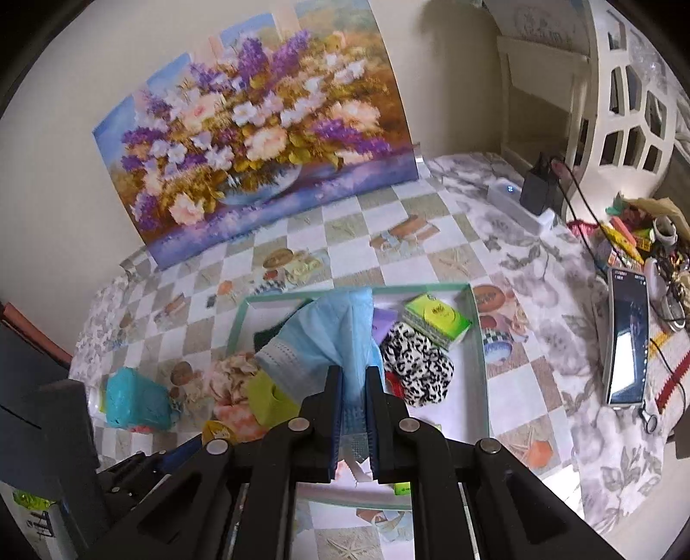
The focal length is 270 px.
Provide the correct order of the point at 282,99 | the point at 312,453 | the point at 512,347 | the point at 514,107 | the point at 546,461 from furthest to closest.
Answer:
the point at 514,107 → the point at 282,99 → the point at 512,347 → the point at 546,461 → the point at 312,453

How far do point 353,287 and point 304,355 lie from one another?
220 millimetres

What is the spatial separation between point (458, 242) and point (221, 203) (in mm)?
415

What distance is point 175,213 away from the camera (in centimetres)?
42.6

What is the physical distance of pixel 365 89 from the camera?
1.075 ft

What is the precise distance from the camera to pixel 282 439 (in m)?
0.069

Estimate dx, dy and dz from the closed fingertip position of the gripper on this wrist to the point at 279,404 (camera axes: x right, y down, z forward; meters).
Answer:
(-0.061, 0.050, 0.082)

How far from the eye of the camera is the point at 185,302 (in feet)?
1.380

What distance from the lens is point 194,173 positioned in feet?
1.259

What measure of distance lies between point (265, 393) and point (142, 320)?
419 millimetres

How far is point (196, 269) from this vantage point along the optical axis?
18.17 inches

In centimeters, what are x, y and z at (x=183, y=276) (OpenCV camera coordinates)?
(-33.9, -5.6, 46.5)

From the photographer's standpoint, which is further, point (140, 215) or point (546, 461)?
point (140, 215)

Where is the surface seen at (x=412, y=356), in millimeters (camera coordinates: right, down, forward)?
(58, 49, 238)

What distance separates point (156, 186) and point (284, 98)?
300 millimetres

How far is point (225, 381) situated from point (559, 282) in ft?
1.419

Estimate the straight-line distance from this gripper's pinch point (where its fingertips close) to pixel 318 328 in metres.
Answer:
0.029

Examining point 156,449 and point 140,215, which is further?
point 140,215

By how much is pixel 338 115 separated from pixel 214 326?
1.291 ft

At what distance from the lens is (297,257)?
0.398 metres

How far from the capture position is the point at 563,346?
231 mm

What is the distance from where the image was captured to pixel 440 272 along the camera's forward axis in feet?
1.064

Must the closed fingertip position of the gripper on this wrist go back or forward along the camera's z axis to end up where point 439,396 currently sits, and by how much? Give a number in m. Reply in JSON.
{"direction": "forward", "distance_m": 0.102}

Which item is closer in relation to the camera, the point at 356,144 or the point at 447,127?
the point at 356,144

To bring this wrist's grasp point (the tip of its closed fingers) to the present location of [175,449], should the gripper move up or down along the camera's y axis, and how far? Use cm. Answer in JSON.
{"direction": "down", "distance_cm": 8.1}

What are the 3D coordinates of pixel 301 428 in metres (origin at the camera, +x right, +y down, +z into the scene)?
(-0.015, 0.038, 0.074)

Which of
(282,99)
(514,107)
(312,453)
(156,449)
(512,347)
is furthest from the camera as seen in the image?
(514,107)
